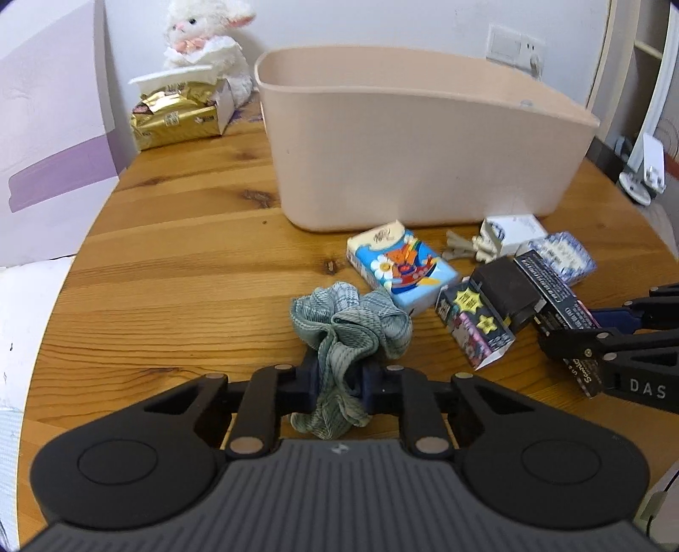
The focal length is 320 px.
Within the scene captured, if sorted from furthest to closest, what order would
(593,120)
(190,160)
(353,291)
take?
(190,160)
(593,120)
(353,291)

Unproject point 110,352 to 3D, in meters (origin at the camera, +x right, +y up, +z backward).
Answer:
(-0.158, -0.052, -0.173)

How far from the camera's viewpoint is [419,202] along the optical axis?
226 mm

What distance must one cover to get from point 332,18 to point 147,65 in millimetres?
372

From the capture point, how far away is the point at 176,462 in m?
0.049

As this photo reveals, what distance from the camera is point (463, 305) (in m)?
0.179

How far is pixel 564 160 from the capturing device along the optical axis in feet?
0.674

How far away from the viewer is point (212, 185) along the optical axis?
0.300 metres

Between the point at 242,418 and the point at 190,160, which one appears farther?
the point at 190,160

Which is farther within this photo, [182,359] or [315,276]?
[315,276]

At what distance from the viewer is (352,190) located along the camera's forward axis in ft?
0.691

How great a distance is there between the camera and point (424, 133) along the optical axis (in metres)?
0.176

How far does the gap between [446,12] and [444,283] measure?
2.051 ft

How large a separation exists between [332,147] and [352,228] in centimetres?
7.4

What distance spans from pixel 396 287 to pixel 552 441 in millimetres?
139

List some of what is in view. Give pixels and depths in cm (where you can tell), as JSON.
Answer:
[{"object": "green plaid scrunchie", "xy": [352, 327], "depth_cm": 13.5}, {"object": "bed", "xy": [25, 306]}, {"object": "gold tissue pack", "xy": [178, 114], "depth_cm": 34.6}, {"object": "white plush lamb", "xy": [208, 38], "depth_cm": 36.4}]

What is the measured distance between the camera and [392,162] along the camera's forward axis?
19.3 centimetres

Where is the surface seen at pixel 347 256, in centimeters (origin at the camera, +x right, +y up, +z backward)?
(0.5, 1.5, -22.6)
